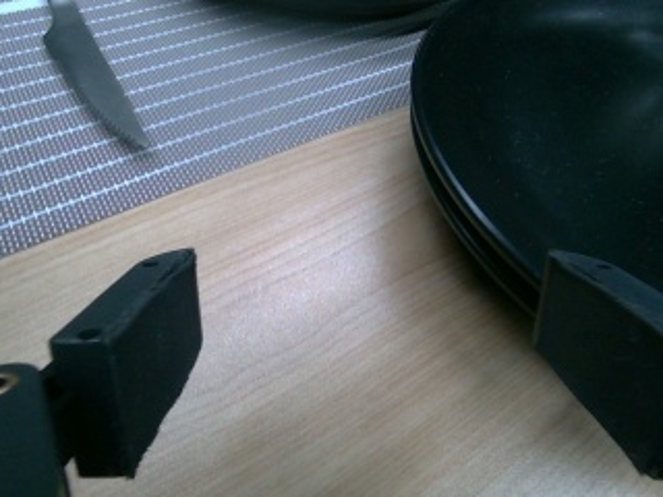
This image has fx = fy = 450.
point 185,351 z distance from camera = 8.6 cm
Euclidean point 309,346–point 477,402 = 5.1 cm
estimated depth of point 295,425 = 12.2 cm
distance camera to point 477,402 = 13.0 cm
distance from camera to point 307,195 = 16.9 cm
distance point 307,195 to point 185,351 = 9.4 cm
